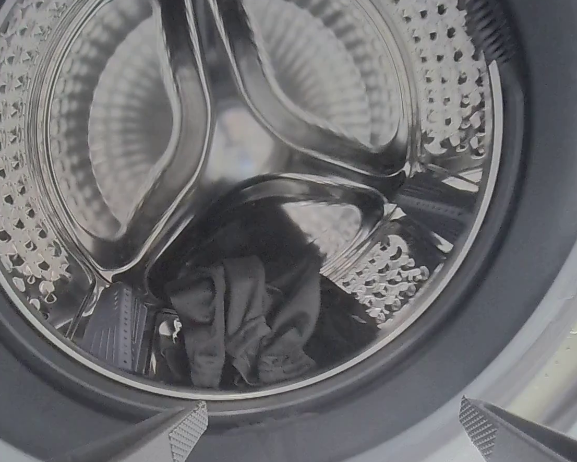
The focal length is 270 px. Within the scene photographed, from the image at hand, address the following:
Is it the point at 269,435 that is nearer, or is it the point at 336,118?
the point at 269,435

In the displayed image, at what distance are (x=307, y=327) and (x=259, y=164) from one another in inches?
7.75

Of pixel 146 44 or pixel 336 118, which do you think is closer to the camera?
pixel 146 44

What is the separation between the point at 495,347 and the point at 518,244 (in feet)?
0.228

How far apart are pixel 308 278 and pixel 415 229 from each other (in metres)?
0.215

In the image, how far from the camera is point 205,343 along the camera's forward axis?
0.691 ft

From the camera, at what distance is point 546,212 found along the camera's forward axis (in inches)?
4.46

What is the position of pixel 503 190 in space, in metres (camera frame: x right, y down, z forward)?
(0.141, -0.032, 0.146)

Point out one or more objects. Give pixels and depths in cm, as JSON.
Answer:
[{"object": "drum", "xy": [332, 425], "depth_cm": 16.6}]

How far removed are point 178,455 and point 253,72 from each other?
32.3 centimetres

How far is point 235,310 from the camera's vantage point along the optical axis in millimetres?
216

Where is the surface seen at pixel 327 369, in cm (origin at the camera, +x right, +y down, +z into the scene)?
(3.1, 11.5, 20.4)

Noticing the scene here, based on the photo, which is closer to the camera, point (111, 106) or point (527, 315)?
point (527, 315)

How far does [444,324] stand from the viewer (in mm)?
175

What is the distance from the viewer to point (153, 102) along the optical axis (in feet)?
0.917

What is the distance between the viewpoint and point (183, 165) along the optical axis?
0.304 m

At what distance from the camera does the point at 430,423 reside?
0.453ft

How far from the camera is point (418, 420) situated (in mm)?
140
